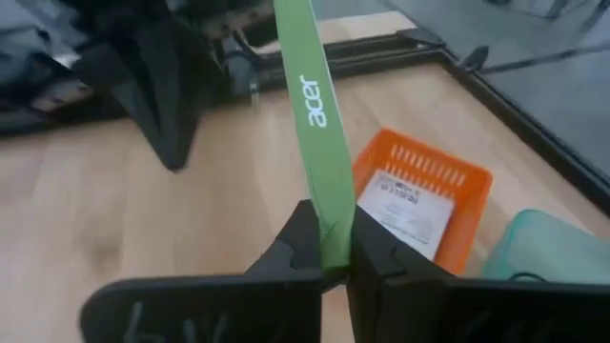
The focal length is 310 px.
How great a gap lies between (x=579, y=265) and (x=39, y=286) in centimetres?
42.5

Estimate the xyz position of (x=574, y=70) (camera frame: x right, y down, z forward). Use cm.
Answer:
(187.5, -70.1, 213.3)

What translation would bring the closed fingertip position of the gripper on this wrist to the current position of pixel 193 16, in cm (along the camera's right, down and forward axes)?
(-7.6, -11.1, 7.6)

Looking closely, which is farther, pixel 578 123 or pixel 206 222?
pixel 578 123

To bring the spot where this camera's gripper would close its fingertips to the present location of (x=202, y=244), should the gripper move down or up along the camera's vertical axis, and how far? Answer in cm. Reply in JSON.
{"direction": "down", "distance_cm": 5.0}

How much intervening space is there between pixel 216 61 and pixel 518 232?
253 millimetres

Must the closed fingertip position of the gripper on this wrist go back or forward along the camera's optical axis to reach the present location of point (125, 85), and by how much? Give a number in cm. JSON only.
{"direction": "forward", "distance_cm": 6.6}

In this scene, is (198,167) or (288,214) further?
(198,167)

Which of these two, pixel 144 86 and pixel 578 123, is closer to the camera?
pixel 144 86

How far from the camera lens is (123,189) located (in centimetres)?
32.9

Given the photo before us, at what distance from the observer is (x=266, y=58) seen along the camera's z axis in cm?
46.1

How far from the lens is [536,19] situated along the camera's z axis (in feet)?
8.515

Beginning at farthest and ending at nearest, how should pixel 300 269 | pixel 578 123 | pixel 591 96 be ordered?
1. pixel 591 96
2. pixel 578 123
3. pixel 300 269

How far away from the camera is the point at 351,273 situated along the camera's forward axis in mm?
81

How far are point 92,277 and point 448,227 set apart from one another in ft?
1.048

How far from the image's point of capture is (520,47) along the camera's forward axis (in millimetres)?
2308

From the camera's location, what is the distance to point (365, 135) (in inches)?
15.38

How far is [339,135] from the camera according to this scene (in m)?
0.102

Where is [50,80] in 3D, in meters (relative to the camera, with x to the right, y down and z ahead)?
(-0.167, -0.060, 0.203)

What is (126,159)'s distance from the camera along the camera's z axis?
0.355m

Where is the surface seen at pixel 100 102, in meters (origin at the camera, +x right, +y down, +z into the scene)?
(-0.253, -0.086, 0.383)

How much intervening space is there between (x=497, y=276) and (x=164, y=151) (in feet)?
0.881

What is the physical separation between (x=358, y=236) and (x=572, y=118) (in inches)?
92.96

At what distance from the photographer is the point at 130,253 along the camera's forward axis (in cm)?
28.3

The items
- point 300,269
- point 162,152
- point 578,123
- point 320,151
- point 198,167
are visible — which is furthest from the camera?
point 578,123

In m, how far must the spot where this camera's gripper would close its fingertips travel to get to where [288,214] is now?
0.208

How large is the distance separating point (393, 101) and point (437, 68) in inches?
4.85
